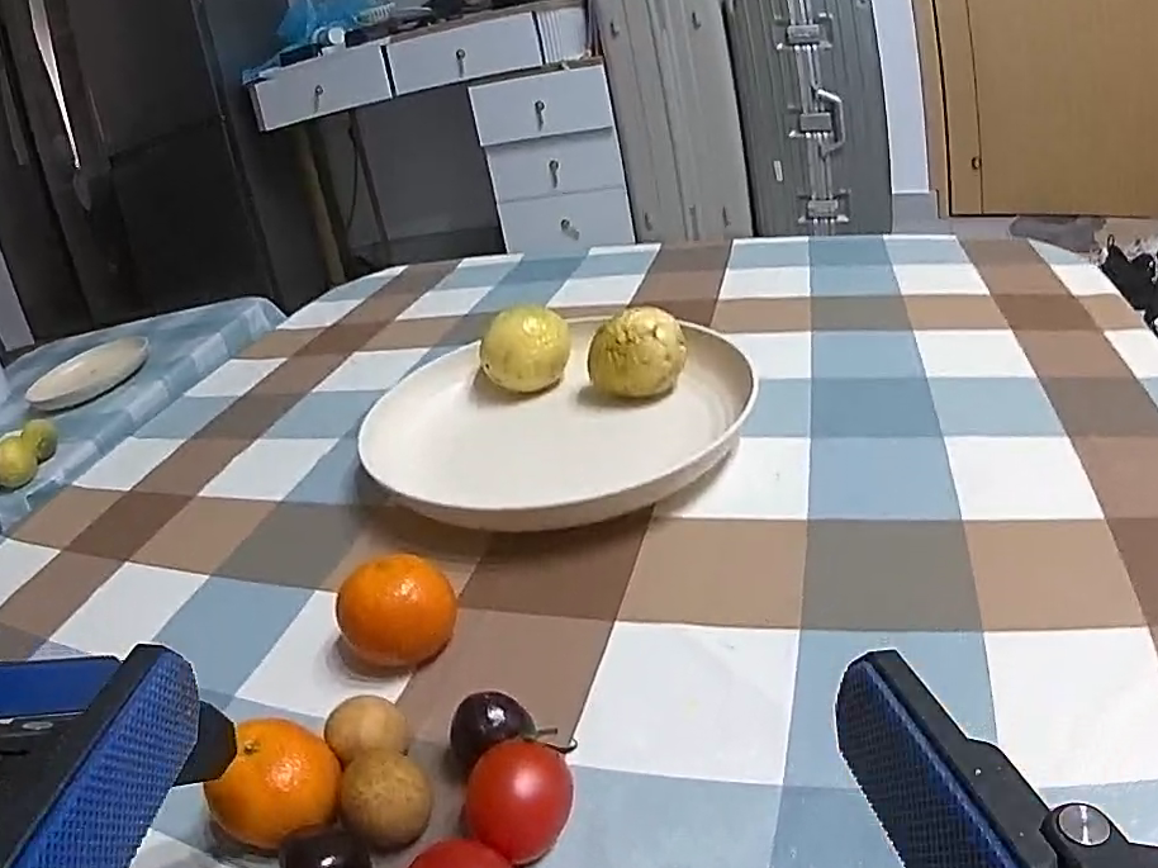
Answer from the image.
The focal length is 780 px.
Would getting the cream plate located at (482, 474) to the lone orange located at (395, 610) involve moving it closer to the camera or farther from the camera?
Closer.
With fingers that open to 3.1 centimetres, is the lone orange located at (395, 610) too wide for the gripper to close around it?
Yes.
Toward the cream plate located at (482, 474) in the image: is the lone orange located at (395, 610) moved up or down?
Up.
